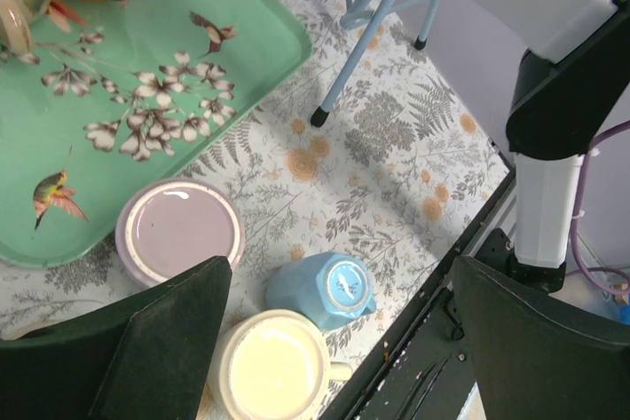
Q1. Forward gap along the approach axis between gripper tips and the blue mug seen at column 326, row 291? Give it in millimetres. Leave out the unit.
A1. 84

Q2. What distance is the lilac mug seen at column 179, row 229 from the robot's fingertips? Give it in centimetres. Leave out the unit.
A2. 22.2

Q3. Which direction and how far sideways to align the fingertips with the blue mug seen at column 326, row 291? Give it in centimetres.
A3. left 1.8

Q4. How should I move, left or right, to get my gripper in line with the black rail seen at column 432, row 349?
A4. right

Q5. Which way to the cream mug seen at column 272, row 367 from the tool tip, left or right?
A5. left

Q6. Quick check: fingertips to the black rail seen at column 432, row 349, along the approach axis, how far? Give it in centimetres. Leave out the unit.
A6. 10.7

